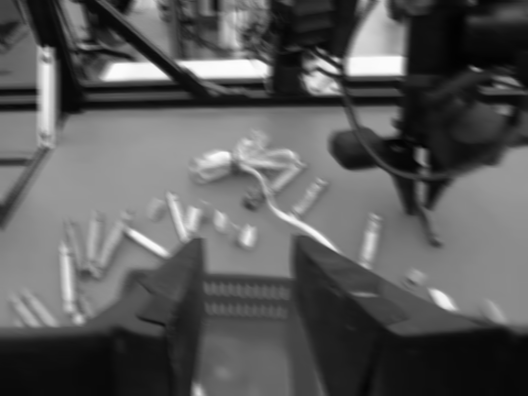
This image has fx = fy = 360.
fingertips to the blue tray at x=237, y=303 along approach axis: 6.3 inches
